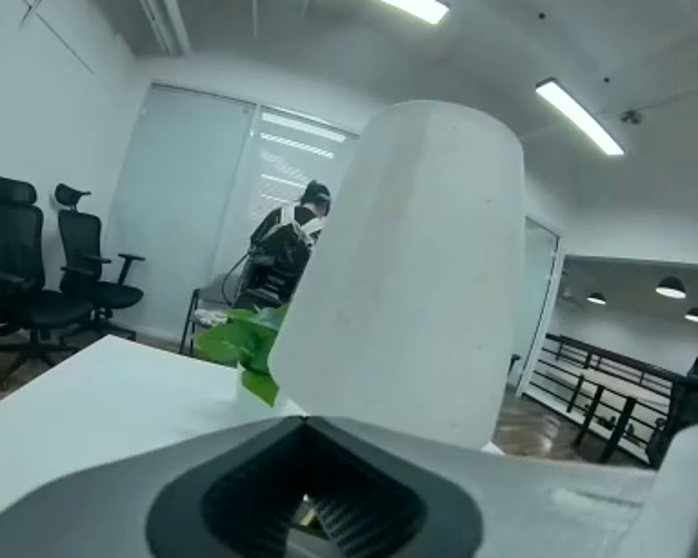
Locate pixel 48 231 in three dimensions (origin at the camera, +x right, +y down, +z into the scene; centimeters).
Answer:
(-213.8, -36.1, 125.2)

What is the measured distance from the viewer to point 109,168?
1.712 metres

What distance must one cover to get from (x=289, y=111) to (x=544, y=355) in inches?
162.24

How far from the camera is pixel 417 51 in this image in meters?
2.342

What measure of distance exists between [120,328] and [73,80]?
194.1 centimetres

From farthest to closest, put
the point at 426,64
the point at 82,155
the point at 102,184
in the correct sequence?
1. the point at 426,64
2. the point at 102,184
3. the point at 82,155

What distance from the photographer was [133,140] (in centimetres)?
177.9

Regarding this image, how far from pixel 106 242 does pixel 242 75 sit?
1938 millimetres

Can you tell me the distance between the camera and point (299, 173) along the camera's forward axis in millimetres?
2236

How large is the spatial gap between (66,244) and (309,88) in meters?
2.362

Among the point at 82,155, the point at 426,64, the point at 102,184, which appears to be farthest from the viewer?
the point at 426,64

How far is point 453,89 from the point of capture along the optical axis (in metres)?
2.539

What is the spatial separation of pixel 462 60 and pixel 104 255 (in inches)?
151.87

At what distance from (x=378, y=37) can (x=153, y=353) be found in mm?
3226

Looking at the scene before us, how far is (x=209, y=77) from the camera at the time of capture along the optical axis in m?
1.905

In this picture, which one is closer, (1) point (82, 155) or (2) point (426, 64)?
(1) point (82, 155)

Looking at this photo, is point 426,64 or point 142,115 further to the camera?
point 426,64

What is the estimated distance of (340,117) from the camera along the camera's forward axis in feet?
7.475

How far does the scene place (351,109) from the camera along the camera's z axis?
229.9cm

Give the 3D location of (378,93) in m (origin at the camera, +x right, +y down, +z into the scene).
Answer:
(0.336, -1.751, 2.347)

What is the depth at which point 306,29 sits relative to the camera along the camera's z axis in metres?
2.069

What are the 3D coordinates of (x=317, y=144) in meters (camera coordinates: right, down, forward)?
(-0.251, -1.183, 2.254)
